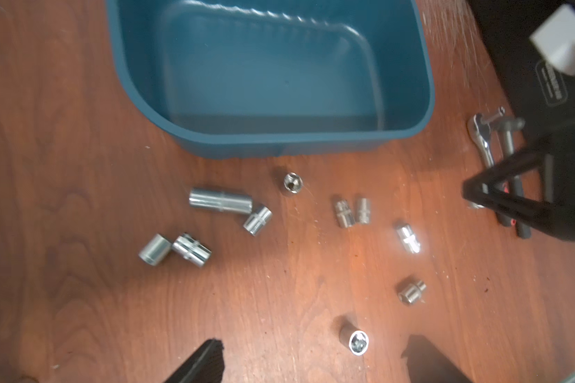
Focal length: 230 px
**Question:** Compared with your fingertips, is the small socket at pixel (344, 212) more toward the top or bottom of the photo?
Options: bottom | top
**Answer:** top

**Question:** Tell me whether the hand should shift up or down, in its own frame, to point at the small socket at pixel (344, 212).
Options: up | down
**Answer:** down

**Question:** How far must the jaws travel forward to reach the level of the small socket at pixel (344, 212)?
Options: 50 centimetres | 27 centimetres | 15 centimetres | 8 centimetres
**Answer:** 15 centimetres

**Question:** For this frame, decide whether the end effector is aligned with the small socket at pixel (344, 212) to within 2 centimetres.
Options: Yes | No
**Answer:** No

